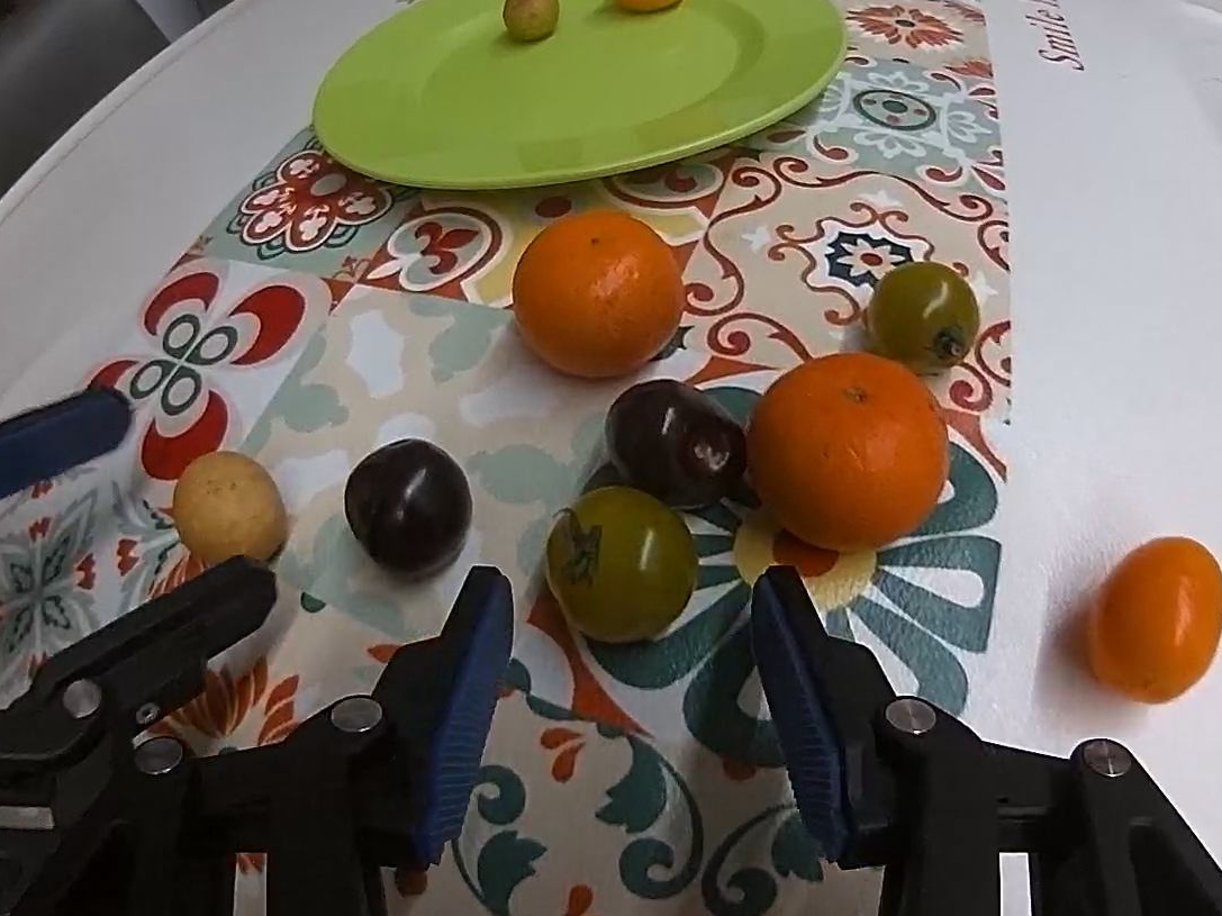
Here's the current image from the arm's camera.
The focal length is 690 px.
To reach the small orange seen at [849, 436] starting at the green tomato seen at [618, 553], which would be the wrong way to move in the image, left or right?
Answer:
left
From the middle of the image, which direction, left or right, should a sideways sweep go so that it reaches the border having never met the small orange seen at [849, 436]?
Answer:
left
